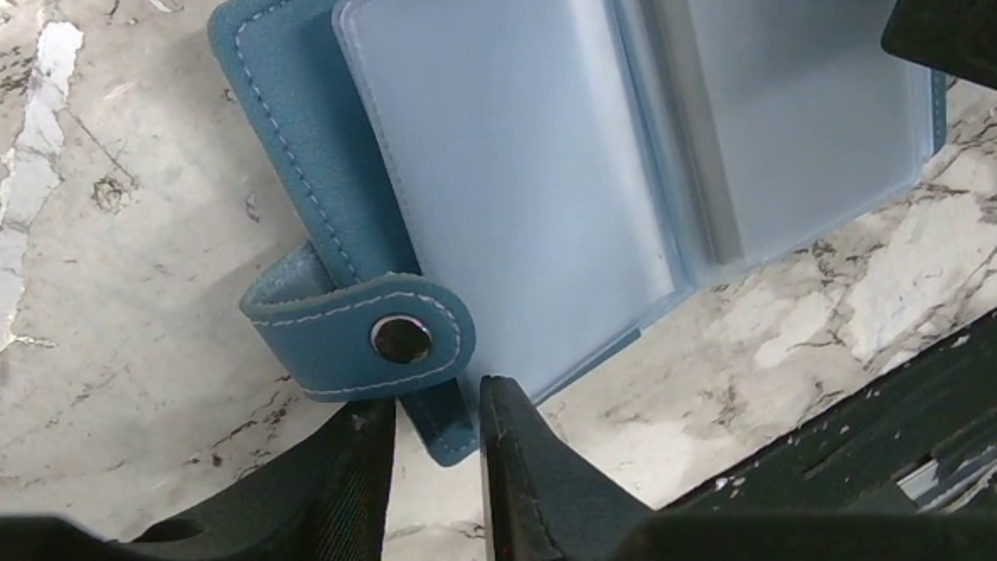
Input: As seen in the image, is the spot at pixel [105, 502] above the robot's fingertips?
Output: No.
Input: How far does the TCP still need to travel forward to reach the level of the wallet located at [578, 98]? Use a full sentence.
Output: Counting only the direction the gripper points, the wallet located at [578, 98] is ahead of the jaw tips by 0.039 m.
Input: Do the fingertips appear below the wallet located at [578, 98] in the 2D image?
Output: Yes.
